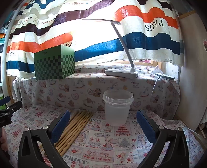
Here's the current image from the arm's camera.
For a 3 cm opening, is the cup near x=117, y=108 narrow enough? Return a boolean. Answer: False
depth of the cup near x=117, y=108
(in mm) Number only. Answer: 215
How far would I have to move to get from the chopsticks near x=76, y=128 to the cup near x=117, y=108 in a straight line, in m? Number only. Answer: 0.144
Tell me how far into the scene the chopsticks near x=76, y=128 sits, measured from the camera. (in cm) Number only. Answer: 22.0
